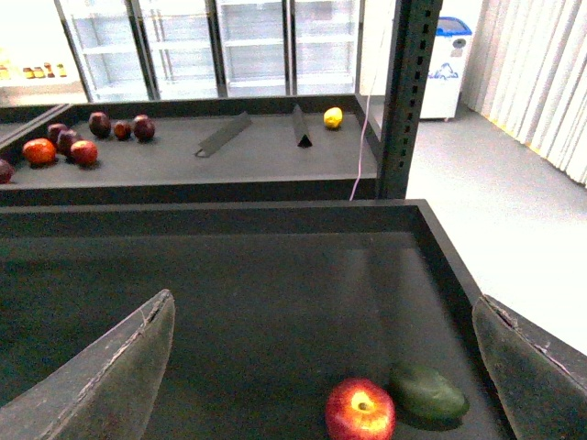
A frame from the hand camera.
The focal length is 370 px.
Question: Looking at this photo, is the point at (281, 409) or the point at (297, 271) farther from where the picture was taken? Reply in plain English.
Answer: The point at (297, 271) lies farther out.

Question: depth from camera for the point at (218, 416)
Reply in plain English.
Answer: Maybe 47.7 cm.

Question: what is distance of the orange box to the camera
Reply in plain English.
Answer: I don't see an orange box.

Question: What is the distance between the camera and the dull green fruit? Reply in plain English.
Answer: I'd estimate 44.4 cm.

